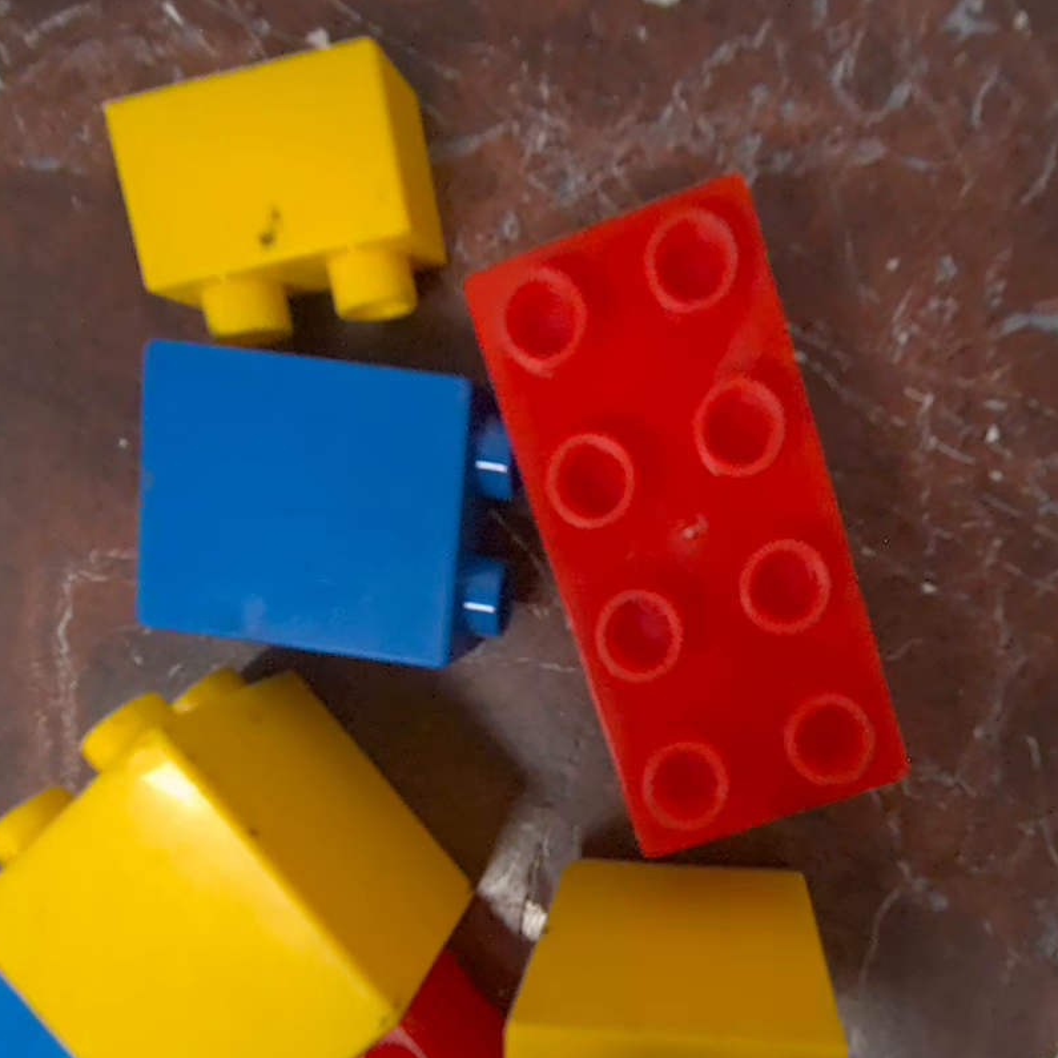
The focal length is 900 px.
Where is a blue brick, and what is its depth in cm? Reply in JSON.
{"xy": [320, 473], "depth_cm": 10.5}
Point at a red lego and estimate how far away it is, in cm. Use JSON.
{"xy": [630, 329], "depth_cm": 9.6}
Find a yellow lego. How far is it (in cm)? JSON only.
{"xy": [213, 916], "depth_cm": 9.8}
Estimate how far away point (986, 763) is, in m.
0.119
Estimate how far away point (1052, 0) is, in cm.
10.6
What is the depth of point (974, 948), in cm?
12.3
